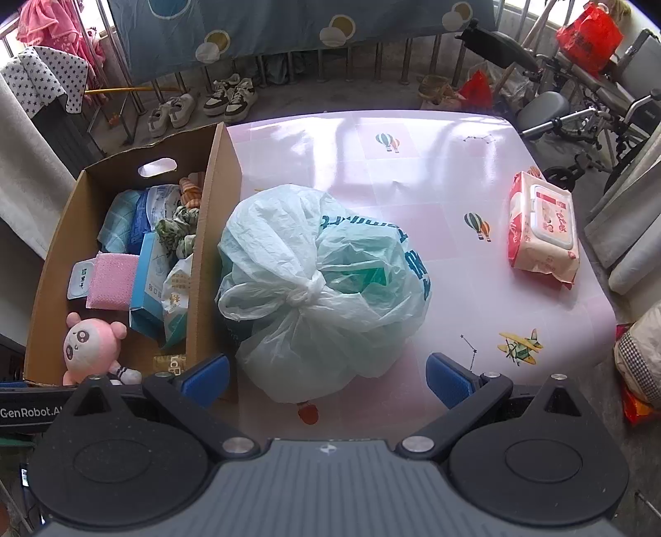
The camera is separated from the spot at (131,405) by 72mm.
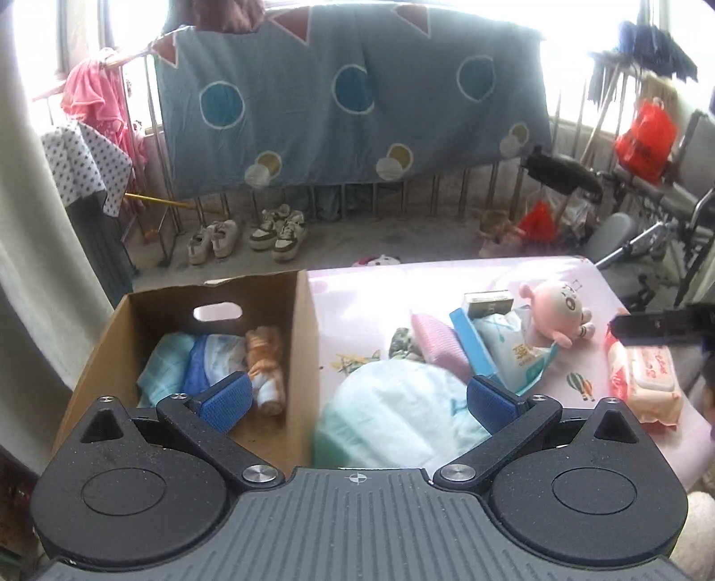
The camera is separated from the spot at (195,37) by 940mm.
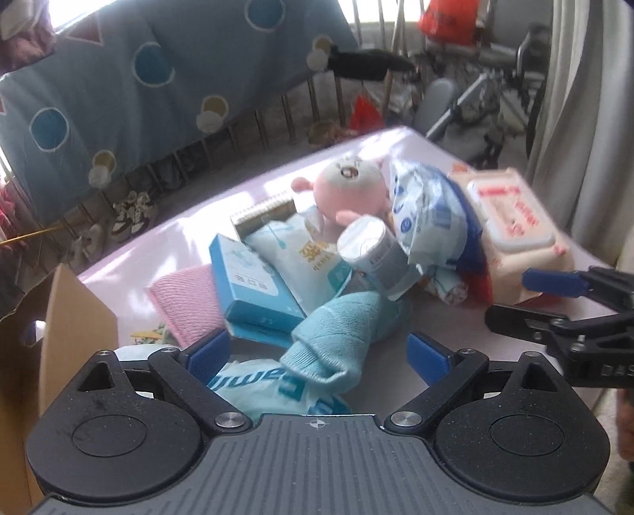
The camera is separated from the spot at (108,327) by 301mm.
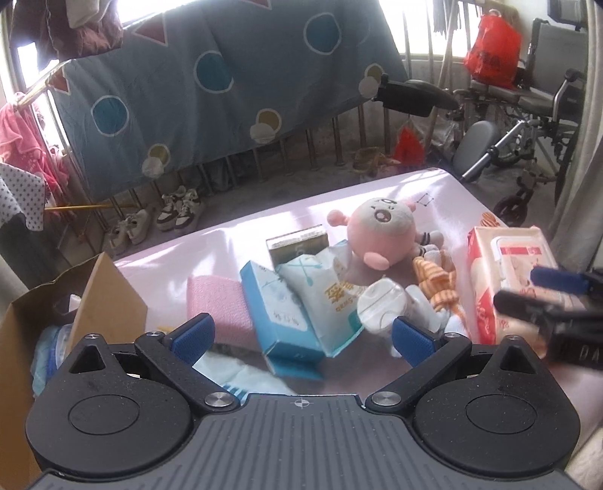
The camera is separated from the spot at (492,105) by 990mm.
